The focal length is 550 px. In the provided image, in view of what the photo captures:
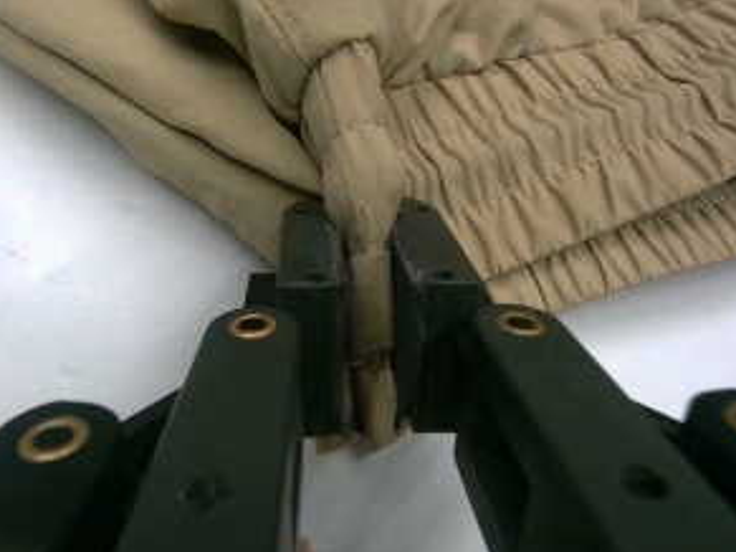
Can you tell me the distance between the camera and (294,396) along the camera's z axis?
6.5 cm

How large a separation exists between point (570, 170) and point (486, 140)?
24 mm

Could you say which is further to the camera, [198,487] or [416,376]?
[416,376]

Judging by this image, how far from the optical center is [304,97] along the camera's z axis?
0.351ft

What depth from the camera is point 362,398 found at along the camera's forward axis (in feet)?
0.335

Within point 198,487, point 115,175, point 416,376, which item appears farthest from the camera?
point 115,175

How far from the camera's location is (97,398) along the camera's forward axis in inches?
3.92

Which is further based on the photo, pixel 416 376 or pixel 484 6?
pixel 484 6

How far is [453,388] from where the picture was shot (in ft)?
0.284

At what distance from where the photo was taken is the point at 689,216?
0.532ft

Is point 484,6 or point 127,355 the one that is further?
point 484,6

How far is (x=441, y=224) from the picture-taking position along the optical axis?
0.101 m

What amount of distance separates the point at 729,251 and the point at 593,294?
5.1 cm

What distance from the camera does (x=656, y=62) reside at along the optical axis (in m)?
0.168

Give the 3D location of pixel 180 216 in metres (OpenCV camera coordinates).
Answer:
(-0.041, -0.013, 0.116)

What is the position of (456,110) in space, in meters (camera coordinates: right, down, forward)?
(0.023, -0.043, 0.145)

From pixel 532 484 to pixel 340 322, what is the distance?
3.5 cm

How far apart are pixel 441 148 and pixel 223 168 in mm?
55

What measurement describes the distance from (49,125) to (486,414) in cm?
12.1

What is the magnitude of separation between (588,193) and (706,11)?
8.6 centimetres

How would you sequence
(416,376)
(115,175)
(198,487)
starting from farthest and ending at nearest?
(115,175) → (416,376) → (198,487)

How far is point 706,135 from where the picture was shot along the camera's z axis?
160 mm

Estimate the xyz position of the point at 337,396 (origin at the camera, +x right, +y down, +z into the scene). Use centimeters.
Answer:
(-0.5, 1.9, 8.6)
